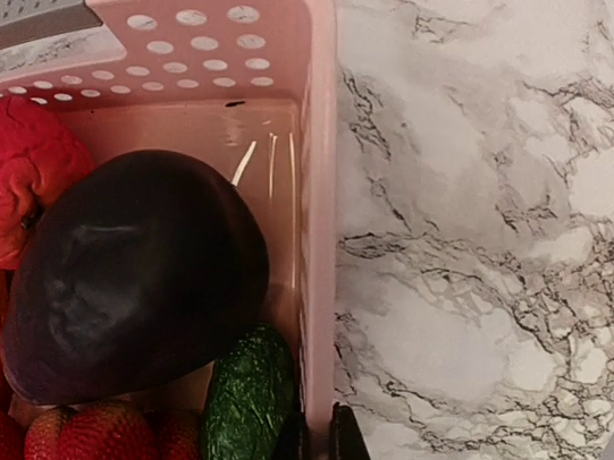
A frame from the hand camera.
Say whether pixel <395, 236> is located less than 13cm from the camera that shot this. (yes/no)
No.
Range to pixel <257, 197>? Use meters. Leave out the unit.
0.150
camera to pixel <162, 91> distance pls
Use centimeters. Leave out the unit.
13.0
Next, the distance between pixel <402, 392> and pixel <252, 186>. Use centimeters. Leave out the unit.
11.5
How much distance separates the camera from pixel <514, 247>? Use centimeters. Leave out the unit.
16.6
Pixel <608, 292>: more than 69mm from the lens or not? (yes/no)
Yes.
